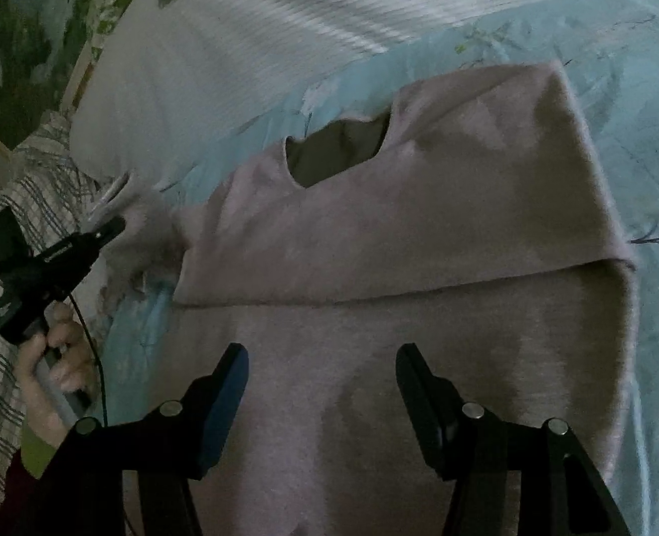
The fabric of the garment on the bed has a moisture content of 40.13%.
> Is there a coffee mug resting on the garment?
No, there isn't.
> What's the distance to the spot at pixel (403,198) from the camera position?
233 mm
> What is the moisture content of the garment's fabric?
40.13%
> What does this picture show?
A pinkish-grey long-sleeved top lies partly folded on a light blue bed cover beside a white pillow, with black gripper jaws in front and a hand holding a black device at the left.
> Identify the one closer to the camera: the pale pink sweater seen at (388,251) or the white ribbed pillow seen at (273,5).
The pale pink sweater
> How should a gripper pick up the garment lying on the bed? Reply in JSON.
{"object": "garment", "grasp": "pinch a folded edge of the fabric", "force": "gentle", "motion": "lift slowly so the folds stay in place", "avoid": "catching the bed cover underneath"}
